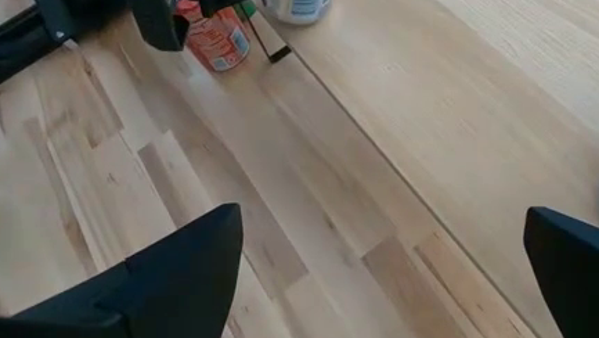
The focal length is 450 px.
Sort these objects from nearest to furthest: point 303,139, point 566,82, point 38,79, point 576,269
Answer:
point 576,269
point 566,82
point 303,139
point 38,79

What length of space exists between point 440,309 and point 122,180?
14.12 inches

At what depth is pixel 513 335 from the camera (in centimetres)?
35.5

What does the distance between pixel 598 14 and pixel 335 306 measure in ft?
1.02

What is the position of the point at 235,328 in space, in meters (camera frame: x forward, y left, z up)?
(0.422, 0.055, -0.144)

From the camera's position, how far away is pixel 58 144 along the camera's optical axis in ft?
1.84

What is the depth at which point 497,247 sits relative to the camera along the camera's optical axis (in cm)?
24.4

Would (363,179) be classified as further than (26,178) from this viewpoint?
No

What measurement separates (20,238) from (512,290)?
505mm

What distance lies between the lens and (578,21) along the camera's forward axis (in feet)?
0.92

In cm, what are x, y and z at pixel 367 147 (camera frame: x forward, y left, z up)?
(45.1, -7.0, 2.2)

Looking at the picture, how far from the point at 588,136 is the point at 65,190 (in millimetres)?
517

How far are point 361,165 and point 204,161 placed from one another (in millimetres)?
172

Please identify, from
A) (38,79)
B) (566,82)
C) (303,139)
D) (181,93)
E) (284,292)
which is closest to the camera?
(566,82)

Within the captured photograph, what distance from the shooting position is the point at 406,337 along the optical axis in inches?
14.89

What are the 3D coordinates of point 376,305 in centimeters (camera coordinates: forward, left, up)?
(39.4, -6.9, -11.9)

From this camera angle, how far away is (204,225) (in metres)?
0.09

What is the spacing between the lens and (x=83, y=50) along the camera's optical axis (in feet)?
2.01

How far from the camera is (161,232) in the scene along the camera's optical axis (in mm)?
480

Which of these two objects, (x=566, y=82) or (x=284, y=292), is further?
(x=284, y=292)

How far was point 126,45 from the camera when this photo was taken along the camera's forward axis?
23.45 inches

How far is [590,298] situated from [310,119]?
16.24 inches

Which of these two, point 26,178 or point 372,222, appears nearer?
point 372,222
